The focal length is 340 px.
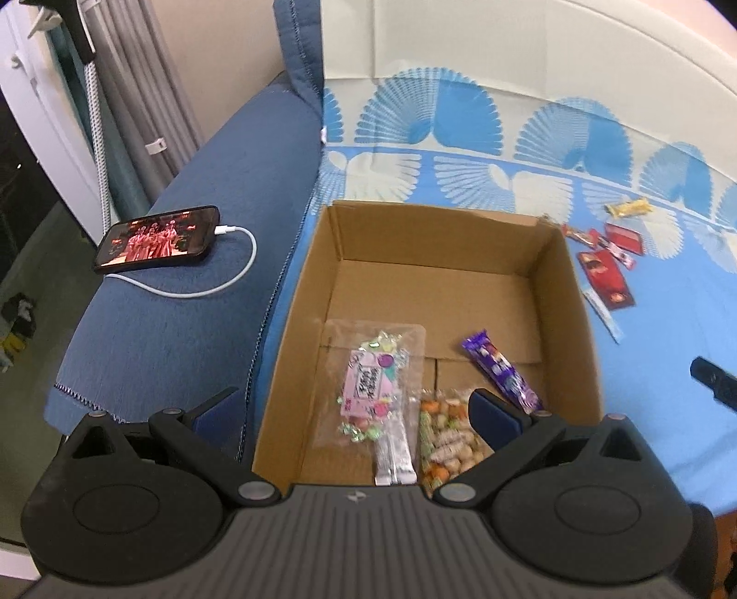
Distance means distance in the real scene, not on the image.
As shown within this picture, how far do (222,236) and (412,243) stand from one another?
8.90 inches

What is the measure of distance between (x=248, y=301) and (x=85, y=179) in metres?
0.847

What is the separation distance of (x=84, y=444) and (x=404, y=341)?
1.090 ft

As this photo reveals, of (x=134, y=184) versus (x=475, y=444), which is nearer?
(x=475, y=444)

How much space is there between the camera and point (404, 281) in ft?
1.436

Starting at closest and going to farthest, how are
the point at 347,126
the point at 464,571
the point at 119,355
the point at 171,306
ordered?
1. the point at 464,571
2. the point at 119,355
3. the point at 171,306
4. the point at 347,126

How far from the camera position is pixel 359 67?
49.9 centimetres

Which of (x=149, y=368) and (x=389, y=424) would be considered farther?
(x=389, y=424)

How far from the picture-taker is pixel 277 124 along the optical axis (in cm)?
49.6

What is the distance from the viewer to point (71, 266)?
967 mm

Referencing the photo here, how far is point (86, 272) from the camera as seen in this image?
3.102 ft

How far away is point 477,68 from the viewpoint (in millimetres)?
461

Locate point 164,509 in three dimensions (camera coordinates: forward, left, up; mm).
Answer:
(47, 36, -37)

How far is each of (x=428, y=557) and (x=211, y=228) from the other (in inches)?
13.73

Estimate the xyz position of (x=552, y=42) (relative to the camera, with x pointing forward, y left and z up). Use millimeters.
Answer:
(390, -337, 463)

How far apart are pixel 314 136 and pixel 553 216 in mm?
443

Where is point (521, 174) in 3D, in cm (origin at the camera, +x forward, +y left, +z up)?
(54.3, -29.5, 24.3)

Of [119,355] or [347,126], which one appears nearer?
[119,355]

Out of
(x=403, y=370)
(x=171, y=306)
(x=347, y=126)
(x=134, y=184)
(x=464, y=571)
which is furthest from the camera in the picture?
(x=134, y=184)

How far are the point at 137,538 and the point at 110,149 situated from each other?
84.3 centimetres

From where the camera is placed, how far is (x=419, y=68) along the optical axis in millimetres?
484

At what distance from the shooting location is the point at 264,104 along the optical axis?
53.0 centimetres

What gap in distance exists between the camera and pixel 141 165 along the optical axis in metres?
0.643
